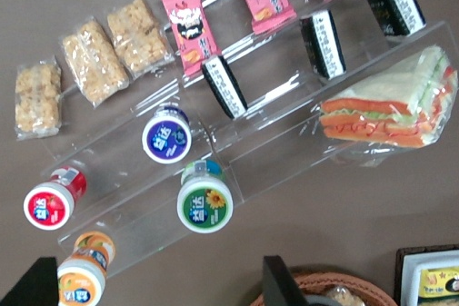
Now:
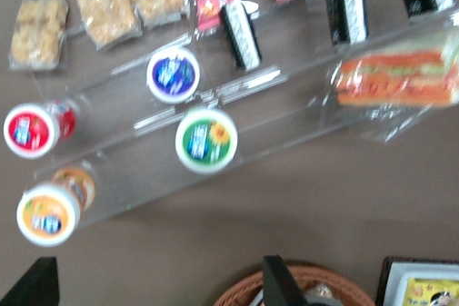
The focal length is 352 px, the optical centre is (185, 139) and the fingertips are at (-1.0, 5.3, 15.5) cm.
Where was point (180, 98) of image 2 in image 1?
[177, 159]
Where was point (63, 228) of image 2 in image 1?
[92, 296]
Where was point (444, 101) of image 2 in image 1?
[418, 144]
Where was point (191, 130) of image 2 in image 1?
[189, 199]
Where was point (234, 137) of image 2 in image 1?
[229, 199]
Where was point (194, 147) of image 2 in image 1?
[194, 214]
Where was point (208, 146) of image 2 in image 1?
[207, 212]
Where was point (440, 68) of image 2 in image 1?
[409, 117]
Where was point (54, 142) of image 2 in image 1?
[71, 211]
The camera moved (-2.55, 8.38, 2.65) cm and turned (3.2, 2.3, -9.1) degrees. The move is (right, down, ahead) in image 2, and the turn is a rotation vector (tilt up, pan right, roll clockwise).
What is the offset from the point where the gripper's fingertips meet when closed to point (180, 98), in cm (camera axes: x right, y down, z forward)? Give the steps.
In image 1: (177, 159)
Lens distortion: small
Without the rotation = (177, 159) rotated by (-3.2, -2.3, 9.1) degrees = (158, 176)
Parallax in y = 176 - 98 = 78 px
Pixels from centre = 176 - 139 = 37 px
Depth = (focal length · move down - pixels from centre · move ahead) / parallax = (352 · 8.38 - 37 · 2.65) / 78 = (2949.76 - 98.05) / 78 = 2851.71 / 78 = 36.6 cm
Right of the camera = (x - centre x) · depth / focal length = (180 - 185) · 36.6 / 352 = -0.5 cm
Down from the camera = (y - centre y) · depth / focal length = (98 - 139) · 36.6 / 352 = -4.3 cm
From the fingertips = (right, down, depth) - fingertips = (-0.5, -4.3, 36.6) - (-1.0, 5.3, 15.5) = (0.5, -9.6, 21.1) cm
Between the fingers? no
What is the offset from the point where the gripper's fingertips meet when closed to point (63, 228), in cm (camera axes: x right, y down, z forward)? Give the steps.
In image 1: (92, 296)
Lens distortion: small
Without the rotation = (92, 296) rotated by (-3.2, -2.3, 9.1) degrees = (48, 304)
Parallax in y = 304 - 228 = 76 px
Pixels from centre = 304 - 139 = 165 px
Depth = (focal length · move down - pixels from centre · move ahead) / parallax = (352 · 8.38 - 165 · 2.65) / 76 = (2949.76 - 437.25) / 76 = 2512.51 / 76 = 33.1 cm
Right of the camera ≈ -11.6 cm
Down from the camera ≈ 8.4 cm
From the fingertips = (right, down, depth) - fingertips = (-11.6, 8.4, 33.1) - (-1.0, 5.3, 15.5) = (-10.6, 3.1, 17.6) cm
Between the fingers? no
